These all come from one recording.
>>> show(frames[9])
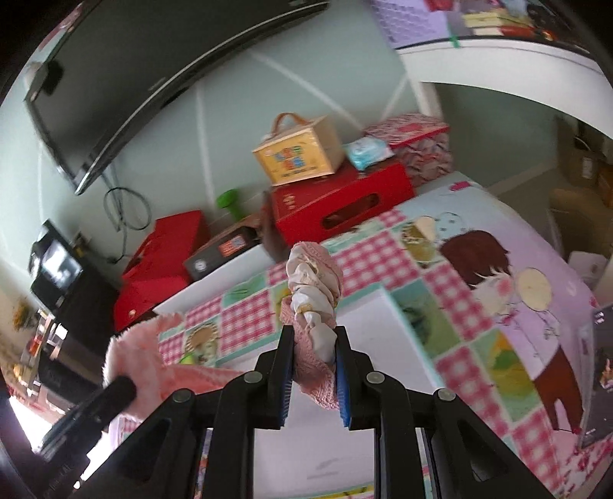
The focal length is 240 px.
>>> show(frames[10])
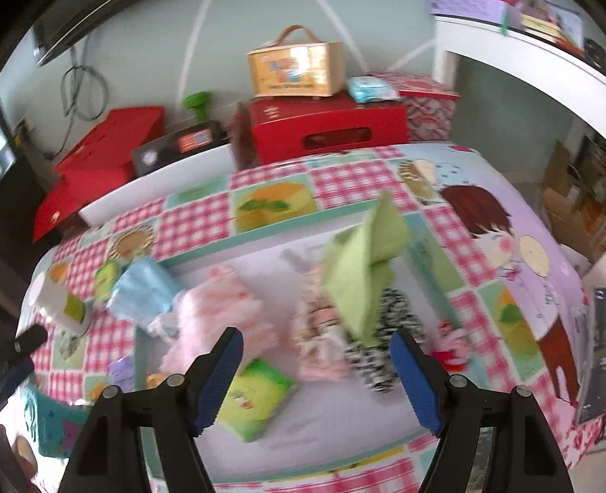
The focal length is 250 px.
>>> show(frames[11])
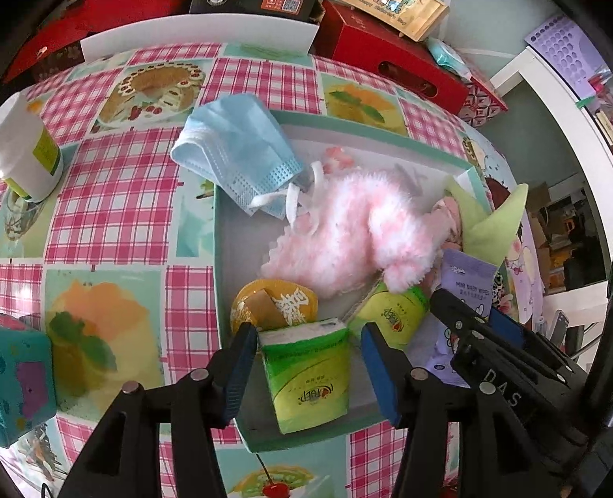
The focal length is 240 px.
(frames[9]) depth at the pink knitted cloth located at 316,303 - 117 millimetres
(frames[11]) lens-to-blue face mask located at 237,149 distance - 137 millimetres
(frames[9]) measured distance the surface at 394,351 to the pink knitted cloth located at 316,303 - 200 millimetres
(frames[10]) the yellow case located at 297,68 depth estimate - 451 millimetres
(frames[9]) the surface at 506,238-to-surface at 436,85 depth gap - 263 millimetres
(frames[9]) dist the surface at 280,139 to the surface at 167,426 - 599 millimetres
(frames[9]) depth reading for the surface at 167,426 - 53 millimetres
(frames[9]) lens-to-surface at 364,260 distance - 392 millimetres
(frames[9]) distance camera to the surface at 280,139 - 518 millimetres
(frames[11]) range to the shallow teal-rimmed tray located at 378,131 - 203 millimetres
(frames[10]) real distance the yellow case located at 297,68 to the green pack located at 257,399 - 594 millimetres
